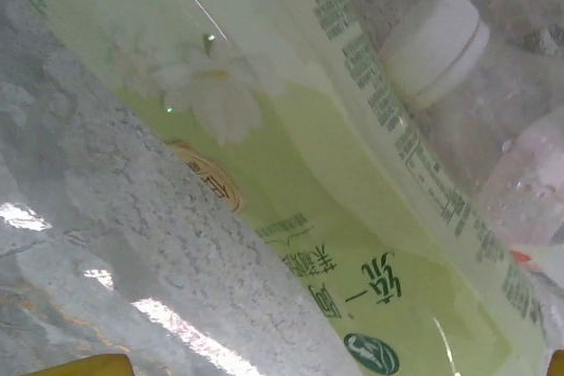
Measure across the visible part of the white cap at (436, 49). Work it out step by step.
Real span ≈ 2.5 cm
Opposite edges: (406, 13), (464, 81)
Apparent span = √((464 − 406)² + (81 − 13)²) = 89 px
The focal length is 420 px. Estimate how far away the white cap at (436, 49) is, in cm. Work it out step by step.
Distance = focal length × real span / apparent span = 420 × 2.5 / 89 = 11.8 cm
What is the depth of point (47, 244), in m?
0.13
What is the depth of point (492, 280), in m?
0.11
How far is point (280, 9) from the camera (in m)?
0.08
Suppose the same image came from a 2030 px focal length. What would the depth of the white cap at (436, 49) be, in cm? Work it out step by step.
Distance = focal length × real span / apparent span = 2030 × 2.5 / 89 = 57.0 cm
